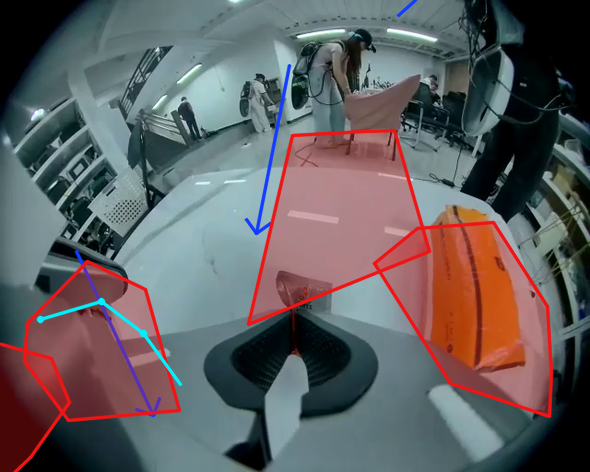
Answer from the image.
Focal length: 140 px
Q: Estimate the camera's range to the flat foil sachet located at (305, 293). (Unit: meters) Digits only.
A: 0.11
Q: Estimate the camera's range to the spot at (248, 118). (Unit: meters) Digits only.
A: 3.27
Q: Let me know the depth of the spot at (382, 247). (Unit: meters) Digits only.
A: 0.16
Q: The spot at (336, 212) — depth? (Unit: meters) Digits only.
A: 0.20
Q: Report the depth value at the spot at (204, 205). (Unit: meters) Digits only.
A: 0.29
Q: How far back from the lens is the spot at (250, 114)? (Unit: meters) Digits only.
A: 2.44
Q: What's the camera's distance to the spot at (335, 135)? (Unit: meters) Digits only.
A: 1.37
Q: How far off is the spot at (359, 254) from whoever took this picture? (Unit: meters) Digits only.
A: 0.16
